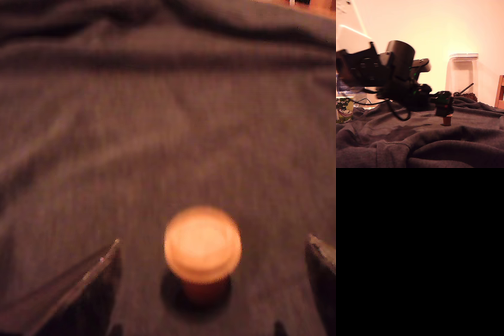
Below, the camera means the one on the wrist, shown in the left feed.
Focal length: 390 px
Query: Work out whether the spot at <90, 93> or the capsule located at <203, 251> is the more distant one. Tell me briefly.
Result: The spot at <90, 93>, I'd say.
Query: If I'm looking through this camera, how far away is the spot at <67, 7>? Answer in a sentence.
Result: That's 36.6 cm.
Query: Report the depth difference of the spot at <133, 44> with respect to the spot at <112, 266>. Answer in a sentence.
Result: It's 20.3 cm deeper.
